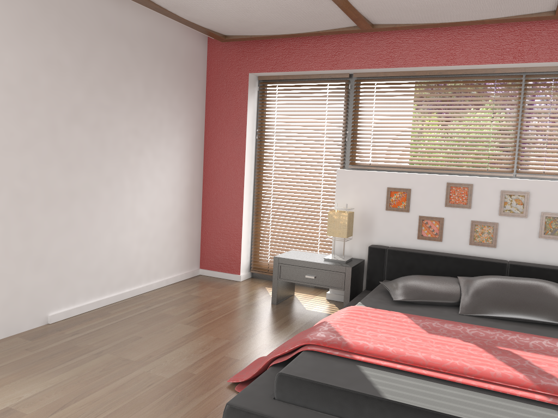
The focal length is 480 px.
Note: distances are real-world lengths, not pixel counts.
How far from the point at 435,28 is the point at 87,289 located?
352cm

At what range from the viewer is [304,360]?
7.52 ft

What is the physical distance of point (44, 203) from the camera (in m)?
3.36

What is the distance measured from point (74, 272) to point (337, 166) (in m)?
2.48

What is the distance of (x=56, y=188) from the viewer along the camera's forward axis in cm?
344

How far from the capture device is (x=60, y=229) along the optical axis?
3.50 meters

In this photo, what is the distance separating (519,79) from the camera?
3.95m

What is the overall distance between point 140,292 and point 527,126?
3.60 metres

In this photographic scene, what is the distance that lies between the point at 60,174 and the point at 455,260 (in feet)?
9.98

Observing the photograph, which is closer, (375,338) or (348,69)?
(375,338)

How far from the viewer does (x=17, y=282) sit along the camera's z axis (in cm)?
322

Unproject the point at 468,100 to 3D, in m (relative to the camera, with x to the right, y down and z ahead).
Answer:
(1.64, -0.93, 4.16)

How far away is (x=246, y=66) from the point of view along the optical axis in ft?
15.7

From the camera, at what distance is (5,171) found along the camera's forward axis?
308cm

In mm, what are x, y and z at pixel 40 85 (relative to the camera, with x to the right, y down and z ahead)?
(-1604, -830, 3251)

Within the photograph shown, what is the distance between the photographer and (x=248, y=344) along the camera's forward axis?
3263mm

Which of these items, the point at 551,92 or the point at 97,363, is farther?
the point at 551,92

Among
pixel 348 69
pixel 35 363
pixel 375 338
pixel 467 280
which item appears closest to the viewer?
pixel 375 338

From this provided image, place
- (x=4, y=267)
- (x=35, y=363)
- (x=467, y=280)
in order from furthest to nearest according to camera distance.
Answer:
(x=467, y=280) > (x=4, y=267) > (x=35, y=363)

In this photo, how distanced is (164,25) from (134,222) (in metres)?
1.78

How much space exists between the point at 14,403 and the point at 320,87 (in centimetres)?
362

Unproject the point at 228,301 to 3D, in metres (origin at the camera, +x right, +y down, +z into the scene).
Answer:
(-0.45, 0.81, 4.23)

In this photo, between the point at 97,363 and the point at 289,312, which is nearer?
the point at 97,363
